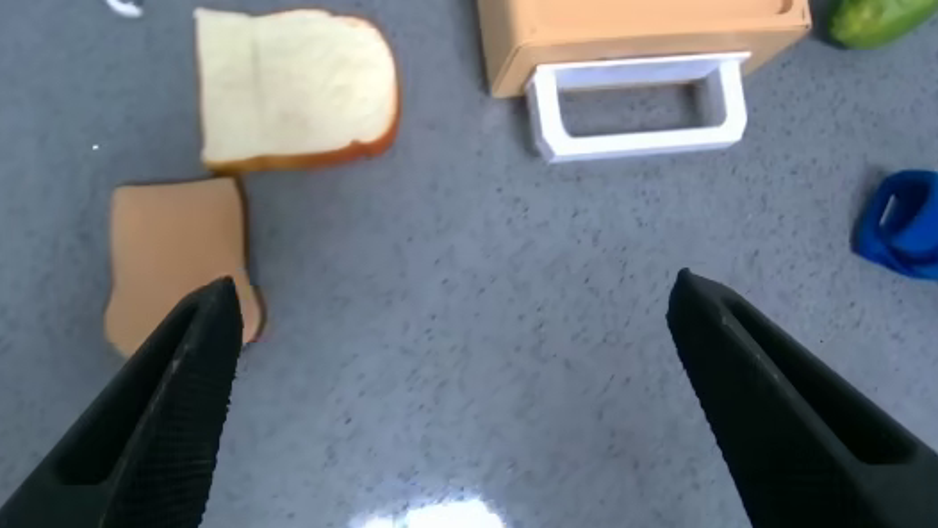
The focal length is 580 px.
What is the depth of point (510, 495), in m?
0.40
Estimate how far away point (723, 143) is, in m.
0.39
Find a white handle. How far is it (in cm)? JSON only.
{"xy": [712, 70], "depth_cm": 39.7}
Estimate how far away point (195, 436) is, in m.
0.10
